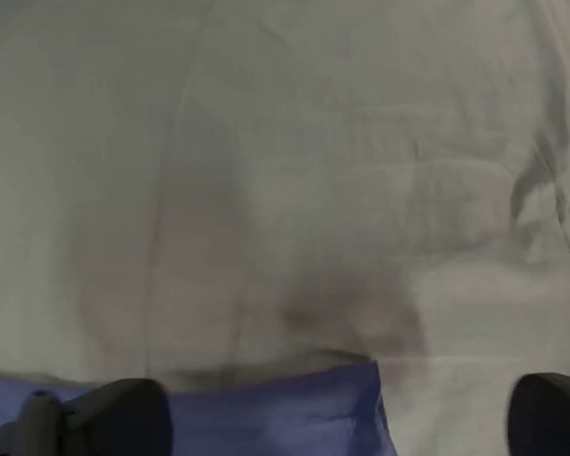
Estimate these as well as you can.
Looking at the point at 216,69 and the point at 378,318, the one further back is the point at 216,69.
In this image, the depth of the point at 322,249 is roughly 0.155 m.
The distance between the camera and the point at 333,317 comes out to 0.144 m.
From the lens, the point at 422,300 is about 0.139 m away.
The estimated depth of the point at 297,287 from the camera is 0.150 m.
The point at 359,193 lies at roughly 0.162 m from the camera.
